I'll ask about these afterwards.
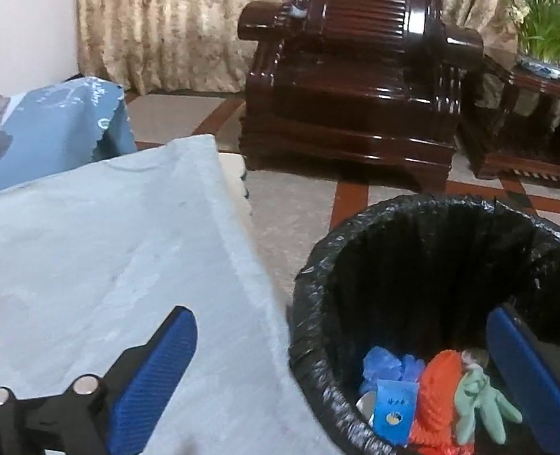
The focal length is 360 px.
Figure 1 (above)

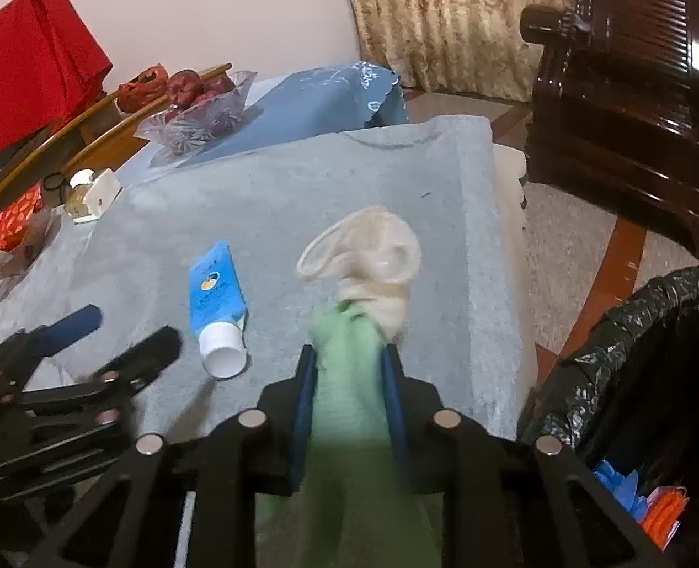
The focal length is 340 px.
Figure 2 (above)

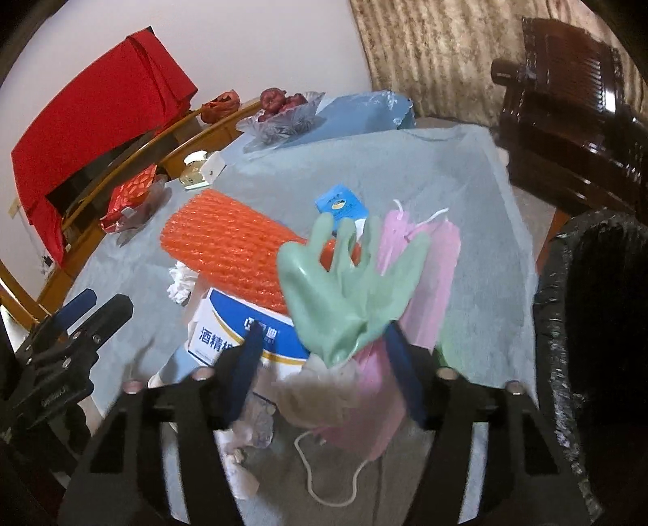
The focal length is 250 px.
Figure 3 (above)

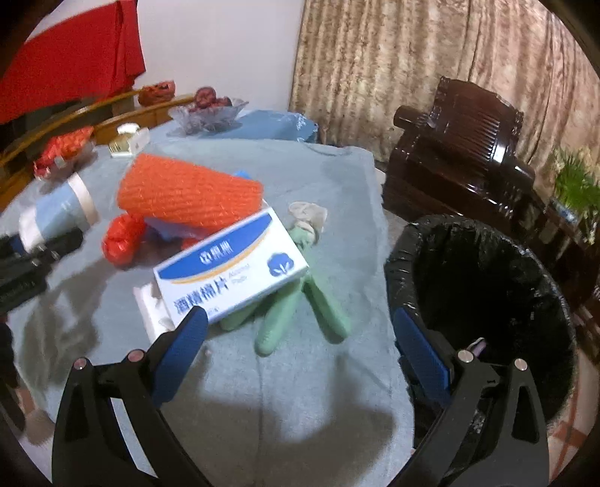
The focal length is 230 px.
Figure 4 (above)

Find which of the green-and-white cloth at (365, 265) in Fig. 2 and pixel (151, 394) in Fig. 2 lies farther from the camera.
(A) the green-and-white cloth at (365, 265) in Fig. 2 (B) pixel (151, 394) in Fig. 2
(B) pixel (151, 394) in Fig. 2
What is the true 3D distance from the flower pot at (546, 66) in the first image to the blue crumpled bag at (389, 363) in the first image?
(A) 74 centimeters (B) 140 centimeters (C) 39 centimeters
(B) 140 centimeters
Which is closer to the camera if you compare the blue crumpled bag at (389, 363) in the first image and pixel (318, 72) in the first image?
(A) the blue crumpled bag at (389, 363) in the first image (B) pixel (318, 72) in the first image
(A) the blue crumpled bag at (389, 363) in the first image
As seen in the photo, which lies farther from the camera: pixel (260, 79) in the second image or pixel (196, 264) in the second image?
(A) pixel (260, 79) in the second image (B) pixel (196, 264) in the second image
(A) pixel (260, 79) in the second image
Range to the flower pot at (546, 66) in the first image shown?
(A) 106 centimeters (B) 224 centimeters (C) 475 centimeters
(A) 106 centimeters
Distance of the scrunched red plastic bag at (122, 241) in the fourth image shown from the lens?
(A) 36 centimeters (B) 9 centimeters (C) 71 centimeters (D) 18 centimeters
(D) 18 centimeters
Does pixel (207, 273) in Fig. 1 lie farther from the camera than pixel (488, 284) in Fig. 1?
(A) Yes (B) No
(B) No
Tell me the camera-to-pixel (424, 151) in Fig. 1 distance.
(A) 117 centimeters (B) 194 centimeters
(A) 117 centimeters
